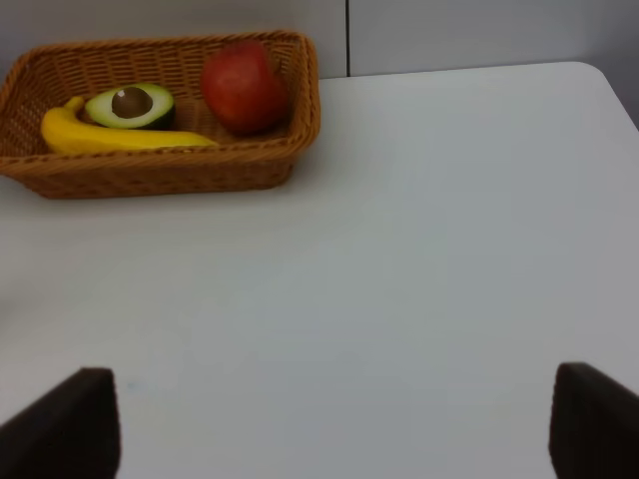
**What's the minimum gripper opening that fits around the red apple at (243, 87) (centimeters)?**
6.9 centimeters

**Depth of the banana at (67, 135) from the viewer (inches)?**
21.3 inches

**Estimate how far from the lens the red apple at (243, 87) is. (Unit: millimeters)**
531 millimeters

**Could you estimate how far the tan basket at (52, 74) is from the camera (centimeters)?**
61.5 centimeters

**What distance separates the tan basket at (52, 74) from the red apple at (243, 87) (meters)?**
0.222 meters

